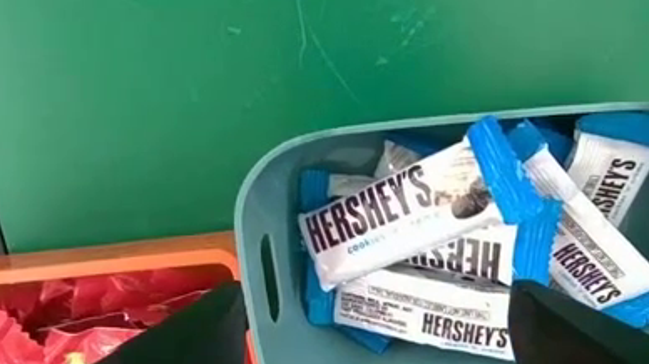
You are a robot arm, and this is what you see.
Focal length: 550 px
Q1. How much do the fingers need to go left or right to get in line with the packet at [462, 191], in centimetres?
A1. 3.1 cm right

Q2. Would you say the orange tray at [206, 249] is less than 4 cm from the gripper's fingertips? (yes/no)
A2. no

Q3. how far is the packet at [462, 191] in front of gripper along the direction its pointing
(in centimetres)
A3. 7.3 cm

